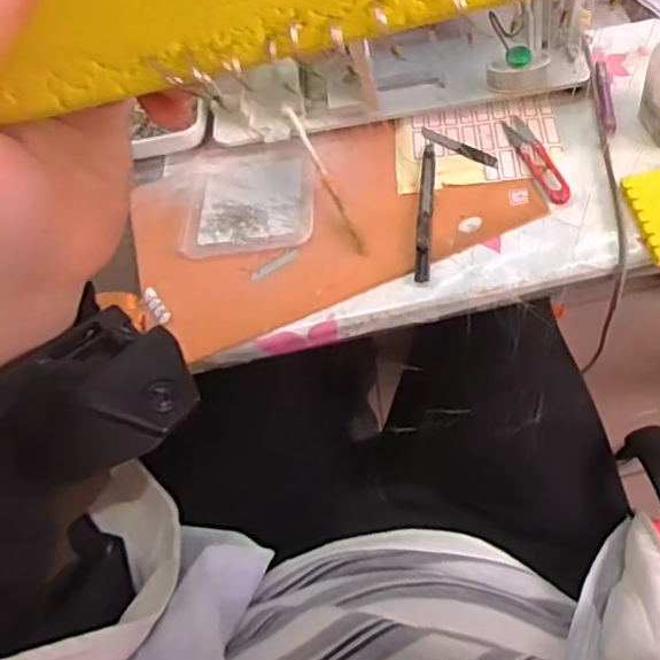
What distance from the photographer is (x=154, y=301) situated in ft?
1.83

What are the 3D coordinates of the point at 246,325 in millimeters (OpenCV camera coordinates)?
(-58, -12, 537)

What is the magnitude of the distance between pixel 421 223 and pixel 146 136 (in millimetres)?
287

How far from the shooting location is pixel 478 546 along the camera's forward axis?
460 mm

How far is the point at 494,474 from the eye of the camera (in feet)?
1.82

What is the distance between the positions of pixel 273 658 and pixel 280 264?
266mm

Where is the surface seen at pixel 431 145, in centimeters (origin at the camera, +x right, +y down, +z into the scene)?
(8.9, -16.7, 56.0)

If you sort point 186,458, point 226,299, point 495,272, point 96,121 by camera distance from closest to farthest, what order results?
point 96,121
point 495,272
point 226,299
point 186,458

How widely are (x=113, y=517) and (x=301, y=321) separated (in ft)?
0.71

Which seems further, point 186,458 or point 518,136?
point 186,458

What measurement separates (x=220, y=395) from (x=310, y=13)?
20.04 inches

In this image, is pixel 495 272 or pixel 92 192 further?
pixel 495 272

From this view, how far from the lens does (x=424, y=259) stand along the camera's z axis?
20.19 inches

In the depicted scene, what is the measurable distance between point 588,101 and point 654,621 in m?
0.41

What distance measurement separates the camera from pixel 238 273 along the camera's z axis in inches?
21.77

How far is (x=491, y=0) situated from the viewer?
13.0 centimetres

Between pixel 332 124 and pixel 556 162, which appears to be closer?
pixel 556 162

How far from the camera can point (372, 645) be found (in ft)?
1.18

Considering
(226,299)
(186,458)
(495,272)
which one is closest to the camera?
(495,272)

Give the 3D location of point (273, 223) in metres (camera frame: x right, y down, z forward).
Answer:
(-0.044, -0.095, 0.566)

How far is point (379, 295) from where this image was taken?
20.47 inches

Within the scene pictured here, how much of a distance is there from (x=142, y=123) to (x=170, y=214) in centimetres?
10.0

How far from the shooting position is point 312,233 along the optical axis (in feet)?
1.80
